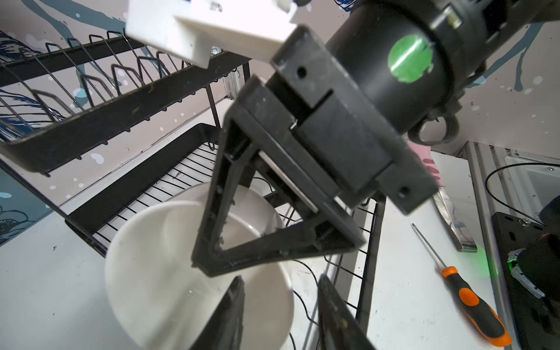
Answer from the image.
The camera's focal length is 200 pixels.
Question: Do you know how far the fingertips are from the dish rack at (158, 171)?
Answer: About 39.5cm from the dish rack.

Question: Which way should I jog the tool to line it up with the orange-handled screwdriver, left or right?
Answer: It's right for the orange-handled screwdriver.

Question: How far forward, along the gripper's axis, is the orange-handled screwdriver from the tips of the jaws?
Answer: Around 7.0cm forward.

